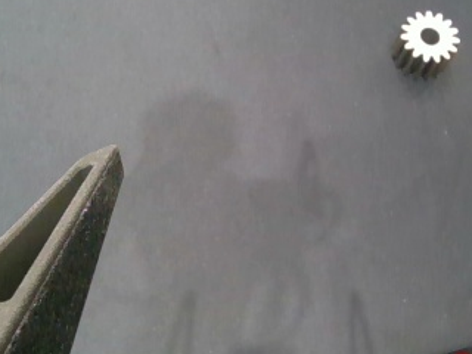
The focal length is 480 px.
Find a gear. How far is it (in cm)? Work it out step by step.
Pixel: (427, 43)
Edges: (405, 71), (444, 19)
Size in the image = sqrt((444 - 405)^2 + (71 - 19)^2) = 65 px
Real size ≈ 4.6 cm
Depth = focal length * real size / size in the image = 480 * 4.6 / 65 = 34.0 cm
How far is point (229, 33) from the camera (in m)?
0.363
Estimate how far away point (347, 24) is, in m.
0.370
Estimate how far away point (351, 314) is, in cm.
30.9
